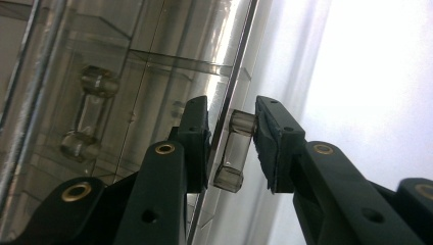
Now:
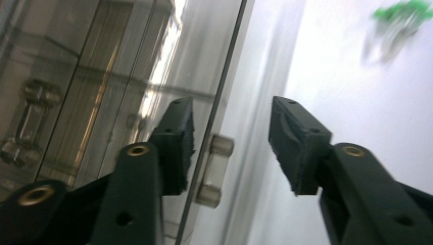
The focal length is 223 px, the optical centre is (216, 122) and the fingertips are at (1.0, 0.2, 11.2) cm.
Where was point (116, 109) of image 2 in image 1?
[163, 97]
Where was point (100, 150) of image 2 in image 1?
[145, 141]
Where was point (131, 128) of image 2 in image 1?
[175, 117]
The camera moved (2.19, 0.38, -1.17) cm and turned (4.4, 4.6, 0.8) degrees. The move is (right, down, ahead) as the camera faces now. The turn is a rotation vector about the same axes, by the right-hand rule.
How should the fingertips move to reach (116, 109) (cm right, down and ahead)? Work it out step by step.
Match in image 1: (163, 97)
Lens distortion: small
Without the rotation = (163, 97) rotated by (-4.4, -4.6, -0.8) degrees = (144, 115)
Parallax in x = 144 - 116 = 28 px
Pixels from centre = 144 - 216 = -72 px
Depth = (focal length · move right - pixels from centre · move ahead) / parallax = (223 · 2.19 - (-72) · (-1.17)) / 28 = (488.37 - 84.24) / 28 = 404.13 / 28 = 14.4 cm
Right of the camera = (x - centre x) · depth / focal length = (116 - 216) · 14.4 / 223 = -6.5 cm
Down from the camera = (y - centre y) · depth / focal length = (109 - 122) · 14.4 / 223 = -0.8 cm
Offset = (right, down, depth) - fingertips = (-6.5, -0.8, 14.4) - (1.0, 0.2, 11.2) = (-7.5, -1.0, 3.2) cm
Between the fingers? no
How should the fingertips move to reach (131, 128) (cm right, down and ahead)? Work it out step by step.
Match in image 1: (175, 117)
Lens distortion: small
Without the rotation = (175, 117) rotated by (-4.4, -4.6, -0.8) degrees = (156, 135)
Parallax in x = 156 - 131 = 25 px
Pixels from centre = 156 - 216 = -60 px
Depth = (focal length · move right - pixels from centre · move ahead) / parallax = (223 · 2.19 - (-60) · (-1.17)) / 25 = (488.37 - 70.2) / 25 = 418.17 / 25 = 16.7 cm
Right of the camera = (x - centre x) · depth / focal length = (131 - 216) · 16.7 / 223 = -6.4 cm
Down from the camera = (y - centre y) · depth / focal length = (128 - 122) · 16.7 / 223 = 0.4 cm
Offset = (right, down, depth) - fingertips = (-6.4, 0.4, 16.7) - (1.0, 0.2, 11.2) = (-7.4, 0.2, 5.5) cm
Between the fingers? no
